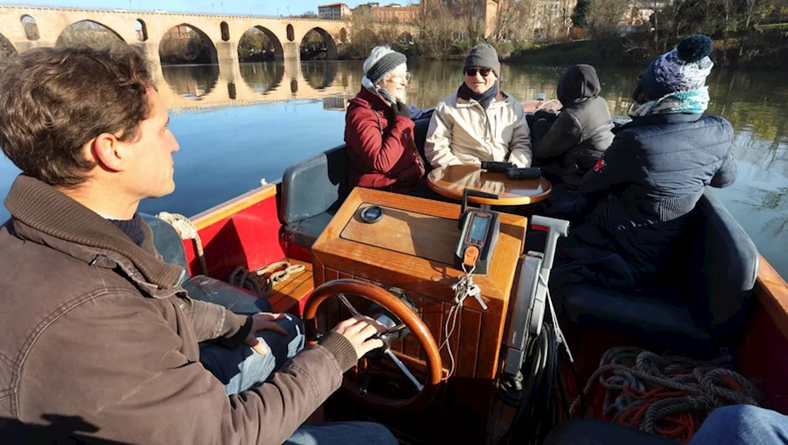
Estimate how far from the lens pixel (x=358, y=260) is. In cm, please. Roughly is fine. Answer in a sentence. Looking through the camera, pixel (x=358, y=260) is about 123 cm away.
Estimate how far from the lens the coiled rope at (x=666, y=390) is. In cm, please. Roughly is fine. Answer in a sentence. Looking through the camera, the coiled rope at (x=666, y=390) is about 141 cm away.
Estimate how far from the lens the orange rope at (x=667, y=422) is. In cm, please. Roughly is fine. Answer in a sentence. Looking through the camera, the orange rope at (x=667, y=422) is about 131 cm away.
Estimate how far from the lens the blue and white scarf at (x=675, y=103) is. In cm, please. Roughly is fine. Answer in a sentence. Looking through the camera, the blue and white scarf at (x=675, y=103) is about 161 cm away.
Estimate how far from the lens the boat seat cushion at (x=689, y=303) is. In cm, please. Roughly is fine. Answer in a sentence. Looking through the camera, the boat seat cushion at (x=689, y=303) is about 165 cm away.
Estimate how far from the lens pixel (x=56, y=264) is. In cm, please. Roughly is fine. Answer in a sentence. Looking through the camera, pixel (x=56, y=264) is about 81 cm away.
